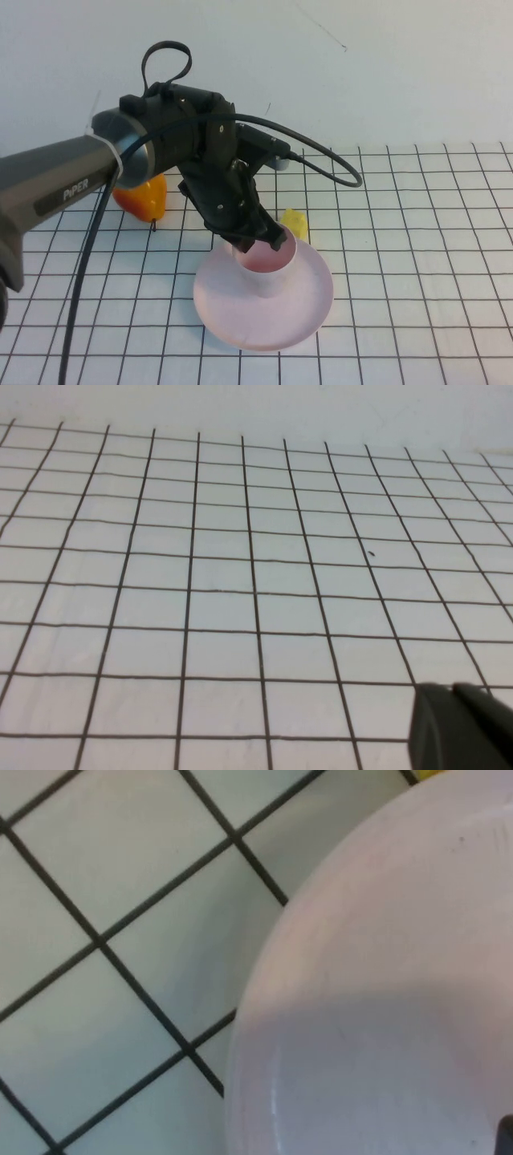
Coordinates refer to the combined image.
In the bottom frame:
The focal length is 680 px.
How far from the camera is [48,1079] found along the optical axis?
0.23 m

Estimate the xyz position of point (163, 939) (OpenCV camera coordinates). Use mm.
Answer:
(-30, -8, 224)

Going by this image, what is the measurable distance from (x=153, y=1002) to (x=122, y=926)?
0.03 m

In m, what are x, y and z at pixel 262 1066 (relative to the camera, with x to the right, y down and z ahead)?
(0.002, 0.033, 0.211)

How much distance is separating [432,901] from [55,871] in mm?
120

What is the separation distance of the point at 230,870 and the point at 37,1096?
9.7cm

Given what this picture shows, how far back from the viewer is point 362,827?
0.20 metres

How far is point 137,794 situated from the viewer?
0.22 meters

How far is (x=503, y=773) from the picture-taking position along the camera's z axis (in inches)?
7.61

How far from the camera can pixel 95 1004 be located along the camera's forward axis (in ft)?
0.74

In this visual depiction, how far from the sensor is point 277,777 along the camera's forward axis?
8.69 inches

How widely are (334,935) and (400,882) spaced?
0.03 meters

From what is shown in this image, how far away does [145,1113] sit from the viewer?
22.6 cm

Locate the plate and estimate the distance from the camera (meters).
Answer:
(384,1057), 0.211 meters

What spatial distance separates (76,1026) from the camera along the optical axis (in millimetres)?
226
